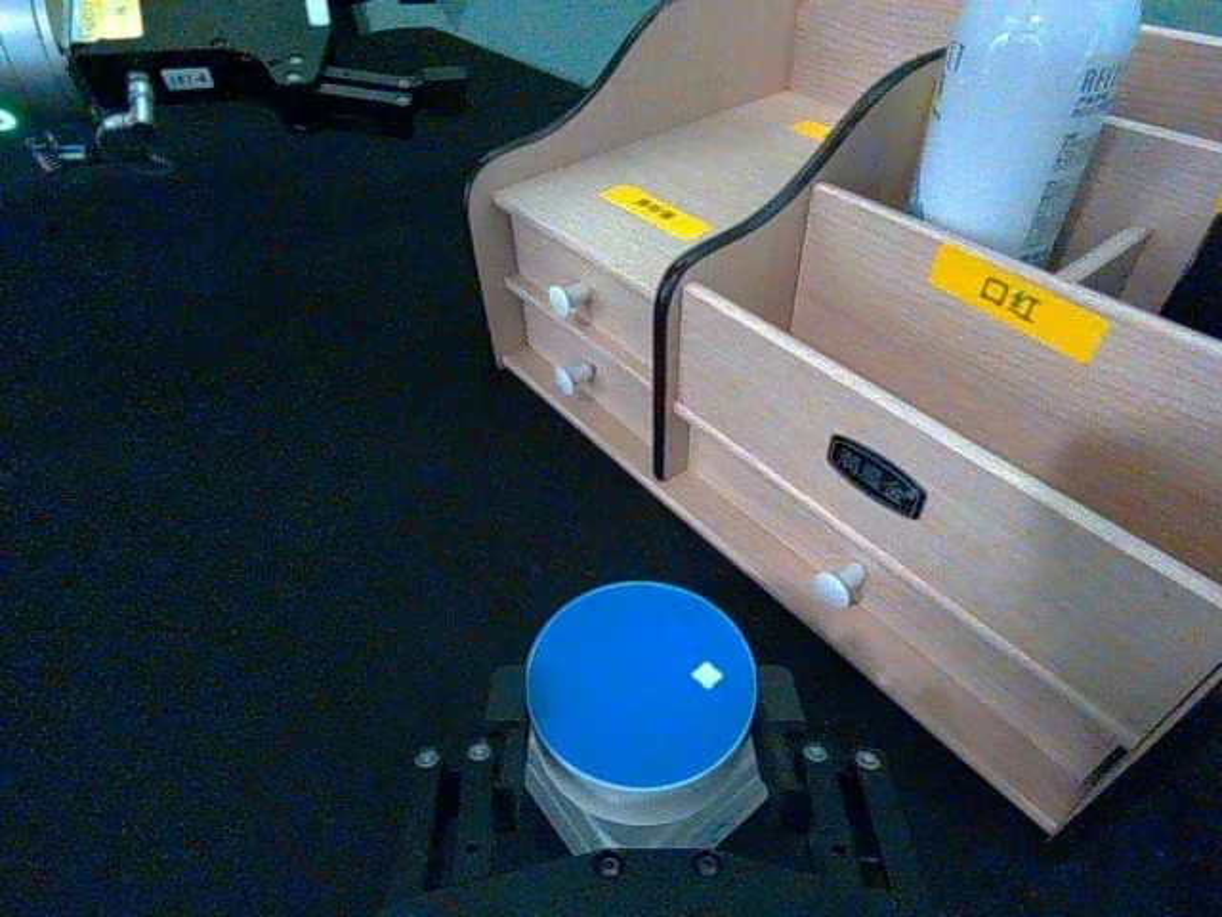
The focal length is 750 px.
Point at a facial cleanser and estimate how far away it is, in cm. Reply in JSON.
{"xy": [1012, 115], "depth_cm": 19.6}
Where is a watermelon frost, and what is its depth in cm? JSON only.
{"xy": [642, 688], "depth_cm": 15.3}
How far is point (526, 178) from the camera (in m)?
0.302
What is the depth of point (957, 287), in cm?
21.7
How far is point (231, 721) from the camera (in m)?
0.229
